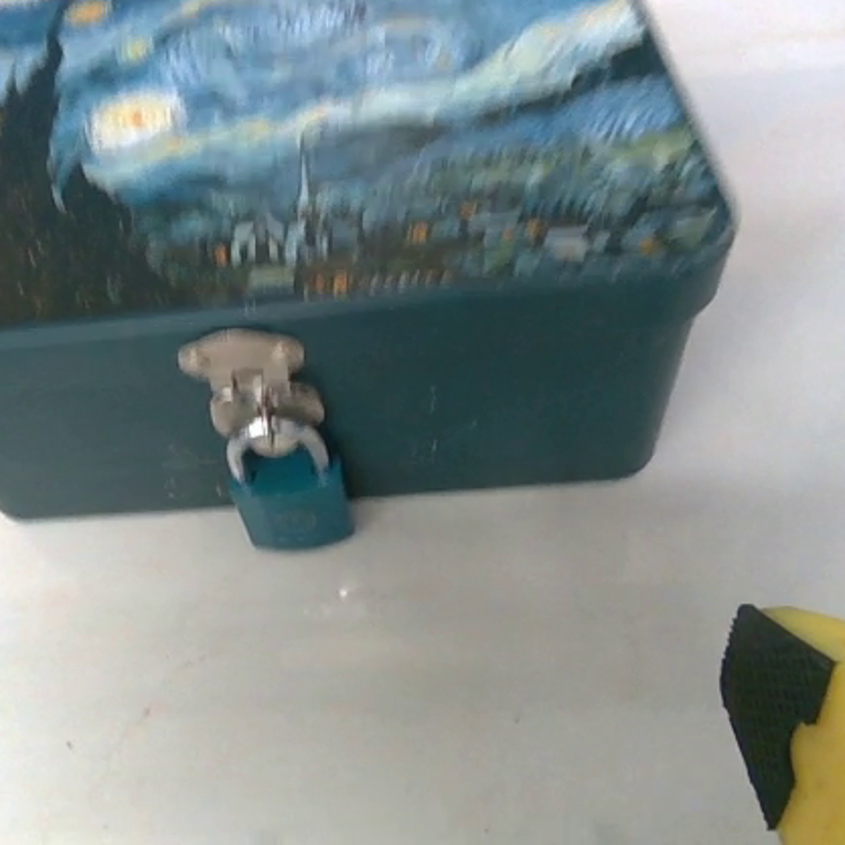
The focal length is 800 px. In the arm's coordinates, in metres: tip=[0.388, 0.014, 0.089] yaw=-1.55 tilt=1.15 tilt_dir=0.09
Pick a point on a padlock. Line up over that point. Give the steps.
Padlock: pixel (290, 499)
Going straight down, the gripper lands at: (393, 783)
Offset right in the picture ≈ -0.017 m
Offset up in the picture ≈ 0.049 m
Picture right, in the arm's axes = (cos(yaw), sin(yaw)) = (cos(-1.55), sin(-1.55)) = (0.021, -1.000)
Picture up, in the arm's axes = (-sin(yaw), cos(yaw)) = (1.000, 0.021)
Move = offset right · picture right + offset up · picture up = -0.017 · (0.021, -1.000) + 0.049 · (1.000, 0.021) = (0.049, 0.018) m
Target = tip + move = (0.388, 0.014) + (0.049, 0.018) = (0.437, 0.032) m
Length of the move = √(0.049² + 0.018²) = 0.052 m
Lined up before the move (within 0.02 m)? 0.052 ≥ 0.02, so no
